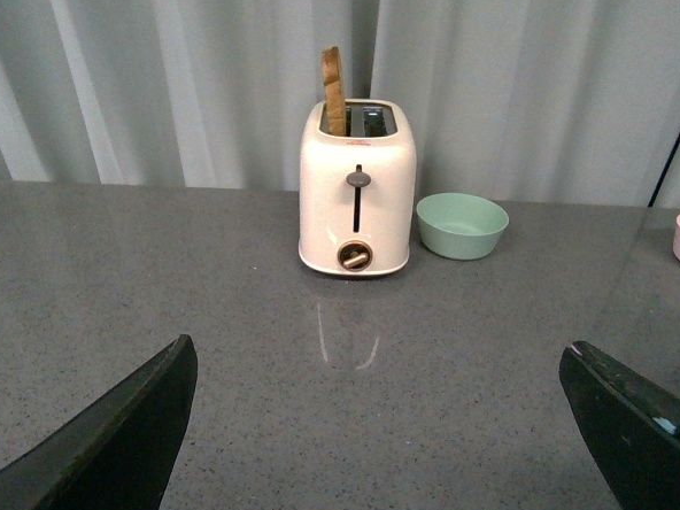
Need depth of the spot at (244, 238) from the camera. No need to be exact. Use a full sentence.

From the lens, the spot at (244, 238) is about 0.64 meters away.

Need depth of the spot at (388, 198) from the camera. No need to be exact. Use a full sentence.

From the lens, the spot at (388, 198) is about 0.48 meters away.

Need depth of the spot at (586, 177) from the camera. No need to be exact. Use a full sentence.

From the lens, the spot at (586, 177) is about 0.74 meters away.

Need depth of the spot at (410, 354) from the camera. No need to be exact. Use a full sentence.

From the lens, the spot at (410, 354) is about 0.45 meters away.

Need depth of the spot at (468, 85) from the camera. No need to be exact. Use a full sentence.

From the lens, the spot at (468, 85) is about 0.66 meters away.

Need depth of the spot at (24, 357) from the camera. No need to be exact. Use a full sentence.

From the lens, the spot at (24, 357) is about 0.43 meters away.

